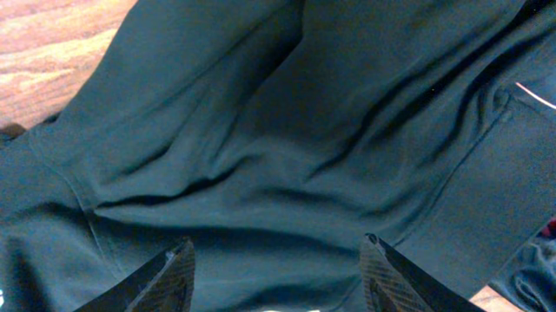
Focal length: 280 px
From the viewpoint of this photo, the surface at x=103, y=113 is 0.209 metres away.
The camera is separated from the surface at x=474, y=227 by 0.206 metres.
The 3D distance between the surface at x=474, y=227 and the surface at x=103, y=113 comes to 0.288 metres.
